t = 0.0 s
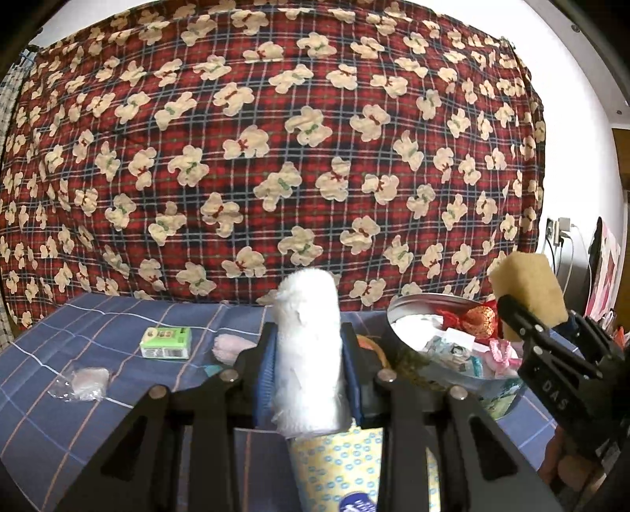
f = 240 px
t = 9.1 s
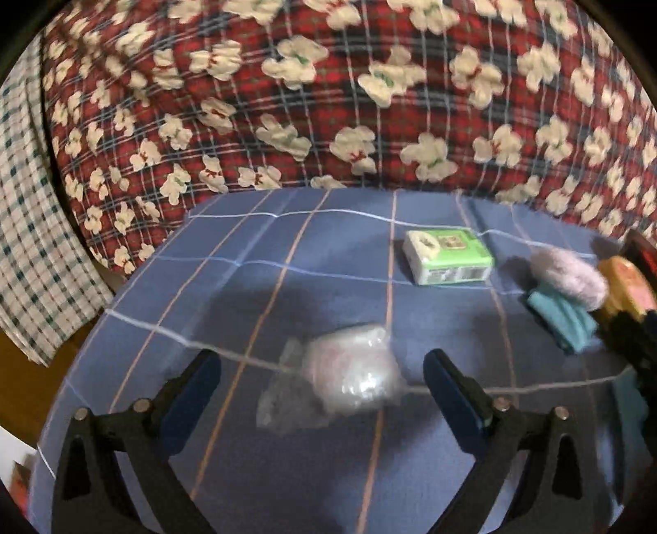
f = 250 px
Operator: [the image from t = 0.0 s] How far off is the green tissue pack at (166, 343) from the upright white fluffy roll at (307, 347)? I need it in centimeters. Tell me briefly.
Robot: Somewhere around 25.6 cm.
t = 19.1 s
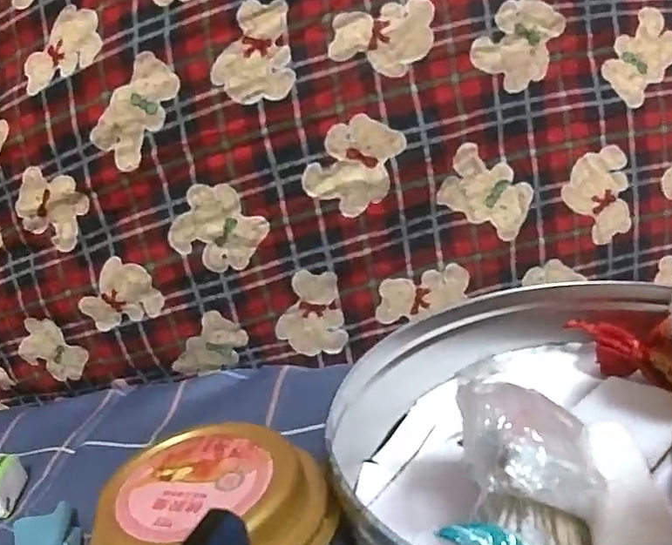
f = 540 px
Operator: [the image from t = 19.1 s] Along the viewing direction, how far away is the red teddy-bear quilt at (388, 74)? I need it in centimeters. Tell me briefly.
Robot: Depth: 36.0 cm.
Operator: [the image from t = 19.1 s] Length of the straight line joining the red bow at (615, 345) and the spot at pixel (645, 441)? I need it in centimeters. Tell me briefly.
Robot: Straight line: 10.0 cm.
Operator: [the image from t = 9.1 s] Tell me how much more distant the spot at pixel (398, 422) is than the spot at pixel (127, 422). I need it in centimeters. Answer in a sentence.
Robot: Depth difference is 6.8 cm.
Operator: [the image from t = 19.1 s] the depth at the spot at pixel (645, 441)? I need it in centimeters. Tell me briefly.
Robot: 21.1 cm, roughly.
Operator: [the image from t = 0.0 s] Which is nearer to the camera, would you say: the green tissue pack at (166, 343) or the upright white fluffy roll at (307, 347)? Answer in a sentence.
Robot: Pretty sure it's the upright white fluffy roll.
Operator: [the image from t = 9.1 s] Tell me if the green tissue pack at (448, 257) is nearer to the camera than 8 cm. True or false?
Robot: False
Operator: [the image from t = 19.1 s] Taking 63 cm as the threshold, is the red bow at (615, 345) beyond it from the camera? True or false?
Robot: False
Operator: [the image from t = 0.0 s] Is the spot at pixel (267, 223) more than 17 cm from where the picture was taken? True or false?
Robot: True
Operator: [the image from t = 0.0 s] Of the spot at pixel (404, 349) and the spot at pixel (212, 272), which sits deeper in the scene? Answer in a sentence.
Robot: The spot at pixel (212, 272), it's more distant.
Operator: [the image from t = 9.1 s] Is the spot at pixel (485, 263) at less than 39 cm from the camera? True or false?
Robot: True
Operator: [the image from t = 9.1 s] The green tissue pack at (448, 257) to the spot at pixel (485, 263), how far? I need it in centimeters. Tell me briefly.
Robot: ~3.7 cm
